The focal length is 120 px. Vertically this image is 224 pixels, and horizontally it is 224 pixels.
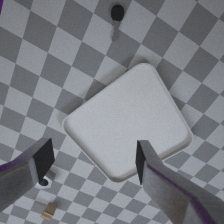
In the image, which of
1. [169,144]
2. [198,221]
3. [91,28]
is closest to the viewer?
[198,221]

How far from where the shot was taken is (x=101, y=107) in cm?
20.5

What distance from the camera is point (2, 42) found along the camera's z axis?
178 mm

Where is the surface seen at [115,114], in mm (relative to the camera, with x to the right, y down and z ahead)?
(5, 5, 209)

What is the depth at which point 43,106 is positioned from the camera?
0.209 m

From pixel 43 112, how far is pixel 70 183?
0.548ft

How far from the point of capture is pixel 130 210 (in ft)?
0.948

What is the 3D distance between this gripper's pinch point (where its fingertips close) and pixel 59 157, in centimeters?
18.1

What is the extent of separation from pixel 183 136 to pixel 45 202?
0.337 m

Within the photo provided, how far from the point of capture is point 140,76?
0.620ft

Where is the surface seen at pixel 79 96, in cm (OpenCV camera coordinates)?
(-5.6, -2.6, 20.3)

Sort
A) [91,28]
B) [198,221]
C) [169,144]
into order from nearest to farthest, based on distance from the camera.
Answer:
1. [198,221]
2. [91,28]
3. [169,144]

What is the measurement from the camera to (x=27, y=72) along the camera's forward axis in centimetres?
19.1

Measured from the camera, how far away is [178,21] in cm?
16.9

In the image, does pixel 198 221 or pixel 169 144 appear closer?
pixel 198 221

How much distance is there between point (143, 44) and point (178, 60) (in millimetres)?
61

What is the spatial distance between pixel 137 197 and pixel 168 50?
302 millimetres

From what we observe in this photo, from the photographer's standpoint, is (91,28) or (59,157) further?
(59,157)

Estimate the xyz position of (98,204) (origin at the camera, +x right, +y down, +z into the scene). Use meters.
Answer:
(-0.032, 0.218, 0.283)

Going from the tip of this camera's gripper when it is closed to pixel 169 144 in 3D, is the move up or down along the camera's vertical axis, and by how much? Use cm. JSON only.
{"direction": "down", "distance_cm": 3.0}

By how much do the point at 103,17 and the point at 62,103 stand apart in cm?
14.3

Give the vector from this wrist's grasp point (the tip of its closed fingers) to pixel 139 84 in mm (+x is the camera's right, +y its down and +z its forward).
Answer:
(59, -75, 96)

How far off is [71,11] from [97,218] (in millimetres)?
423

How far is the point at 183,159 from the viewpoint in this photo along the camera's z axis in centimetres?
24.1

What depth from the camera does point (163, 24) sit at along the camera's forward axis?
0.557ft

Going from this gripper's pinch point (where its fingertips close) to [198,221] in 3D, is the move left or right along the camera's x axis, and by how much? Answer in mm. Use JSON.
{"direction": "right", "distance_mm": 46}

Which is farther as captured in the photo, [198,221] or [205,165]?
[205,165]
